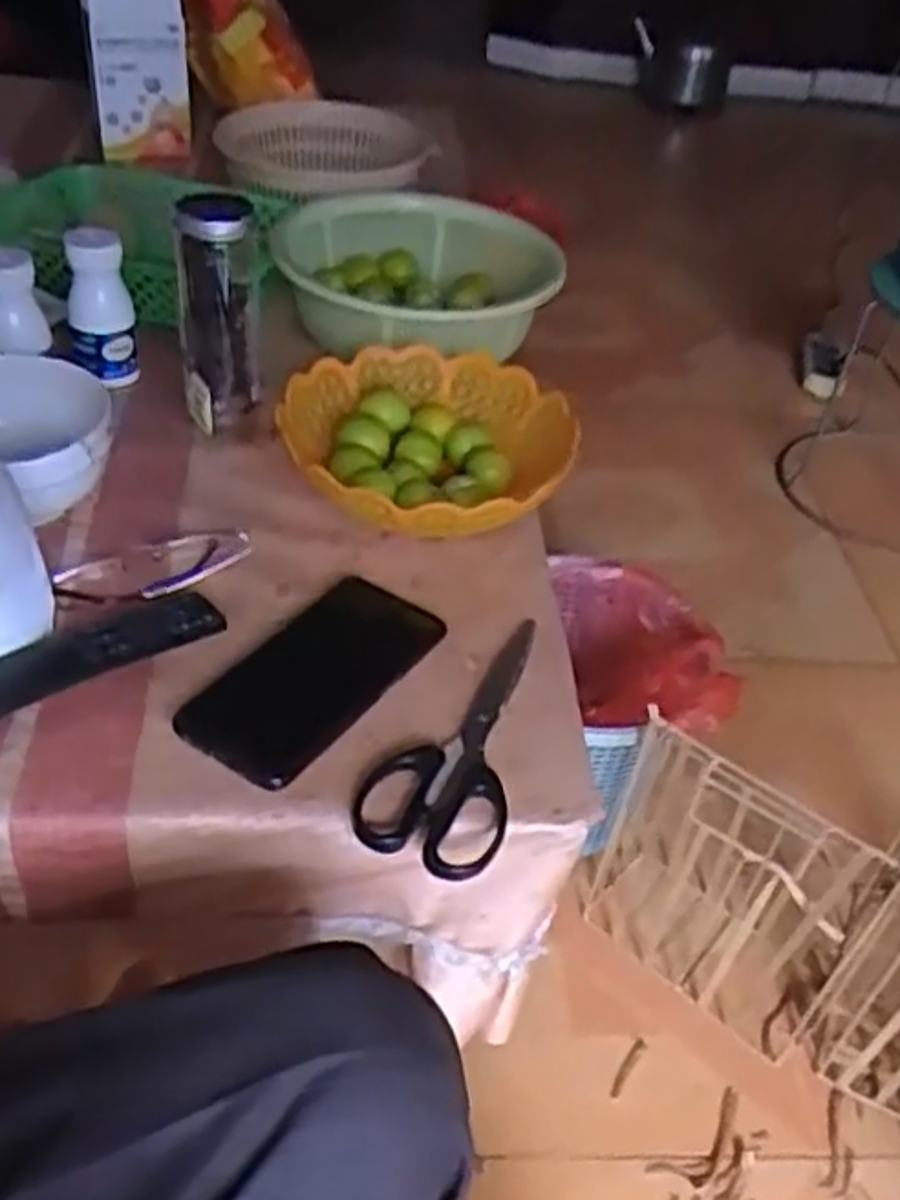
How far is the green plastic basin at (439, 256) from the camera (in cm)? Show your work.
Edges: (274, 263), (567, 273)
True span parallel to the image plane ~ 24.3 cm
Span in the image = sqrt((567 - 274)**2 + (273 - 263)**2) = 293 px
Focal length ~ 1080 px
Distance = focal length * true span / span in the image = 1080 * 24.3 / 293 = 89.6 cm
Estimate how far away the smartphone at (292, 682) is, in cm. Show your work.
Edges: (223, 766), (404, 597)
True span parallel to the image plane ~ 14.0 cm
Span in the image = sqrt((404 - 223)**2 + (766 - 597)**2) = 248 px
Distance = focal length * true span / span in the image = 1080 * 14.0 / 248 = 61.0 cm
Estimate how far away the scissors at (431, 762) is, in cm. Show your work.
Edges: (350, 811), (535, 628)
True span parallel to the image plane ~ 14.2 cm
Span in the image = sqrt((535 - 350)**2 + (811 - 628)**2) = 260 px
Distance = focal length * true span / span in the image = 1080 * 14.2 / 260 = 59.0 cm
